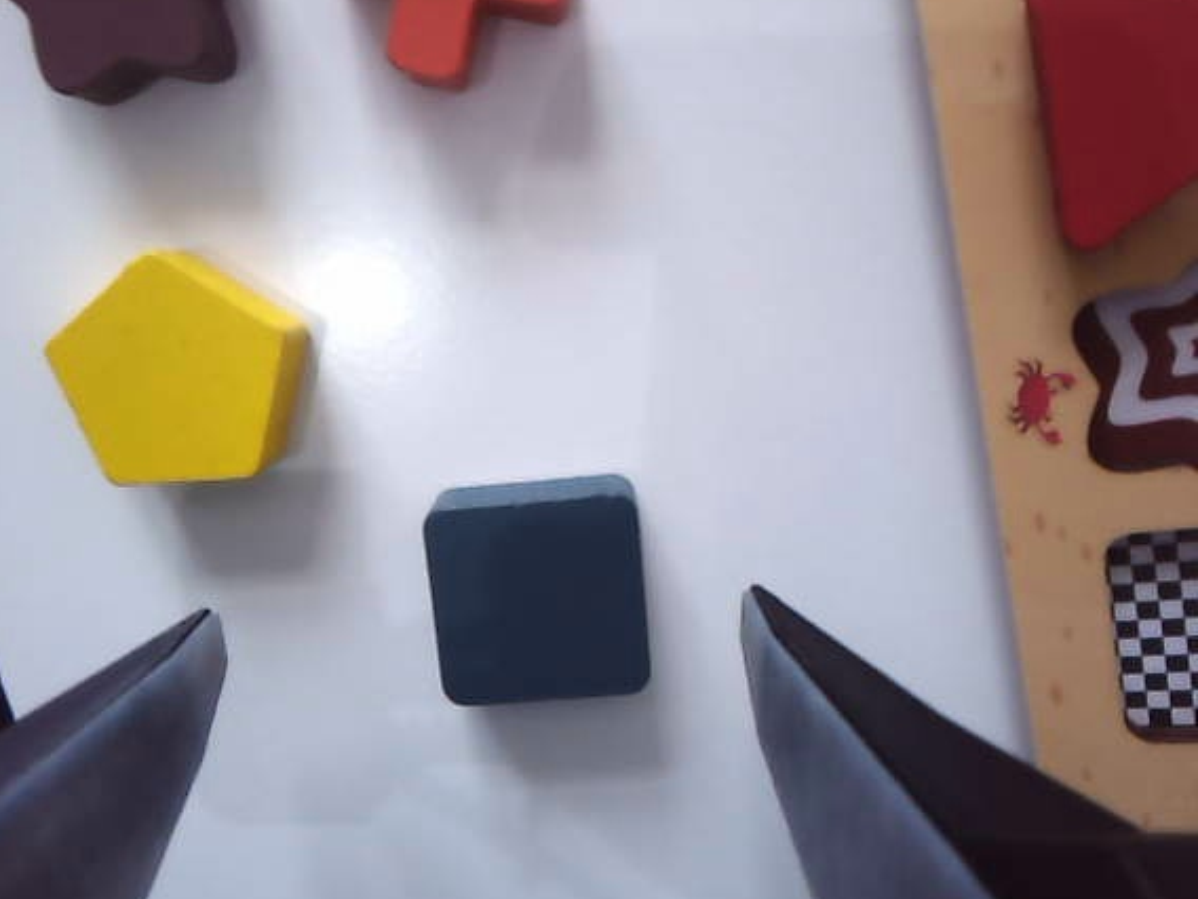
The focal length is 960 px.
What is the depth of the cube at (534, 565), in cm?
13.8
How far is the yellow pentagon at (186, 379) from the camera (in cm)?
12.5
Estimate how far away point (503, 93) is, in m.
0.13
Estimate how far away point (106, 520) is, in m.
0.15
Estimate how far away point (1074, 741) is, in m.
0.14
